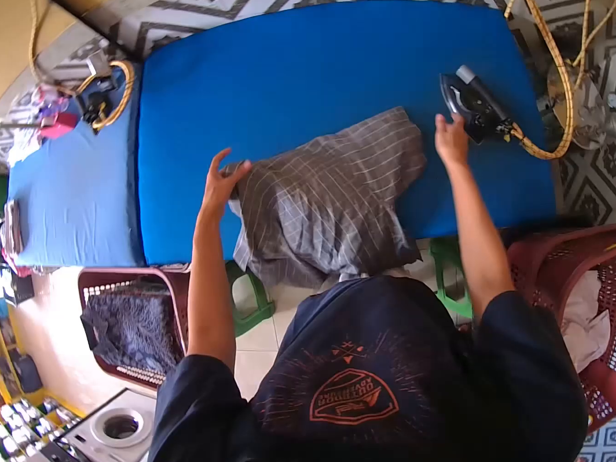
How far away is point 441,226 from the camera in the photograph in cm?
63.8

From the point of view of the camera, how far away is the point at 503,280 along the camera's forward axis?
0.334 meters

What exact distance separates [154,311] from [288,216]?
0.499 meters

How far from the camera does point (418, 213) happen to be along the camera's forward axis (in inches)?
24.54

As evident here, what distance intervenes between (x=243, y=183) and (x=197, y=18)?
544 mm

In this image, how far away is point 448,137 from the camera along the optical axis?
47.3cm

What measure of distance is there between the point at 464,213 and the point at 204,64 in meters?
0.811

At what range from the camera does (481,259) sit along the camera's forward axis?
0.374 m

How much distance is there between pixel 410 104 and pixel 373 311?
615 mm

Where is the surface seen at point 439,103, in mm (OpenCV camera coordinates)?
(368, -357, 679)

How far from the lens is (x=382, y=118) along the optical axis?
23.20 inches

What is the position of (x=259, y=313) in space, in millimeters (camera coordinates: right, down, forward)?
(-218, 366, 1201)

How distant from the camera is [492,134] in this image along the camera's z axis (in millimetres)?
557

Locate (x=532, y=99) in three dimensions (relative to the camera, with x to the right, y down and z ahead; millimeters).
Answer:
(632, -364, 545)

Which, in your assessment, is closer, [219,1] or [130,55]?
[219,1]

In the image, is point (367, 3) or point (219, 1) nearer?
point (219, 1)

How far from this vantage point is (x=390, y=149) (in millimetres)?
566

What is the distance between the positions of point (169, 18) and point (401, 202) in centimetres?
82.0

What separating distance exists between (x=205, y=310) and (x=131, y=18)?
80.4cm

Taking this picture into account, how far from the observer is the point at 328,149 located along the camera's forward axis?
0.608 metres
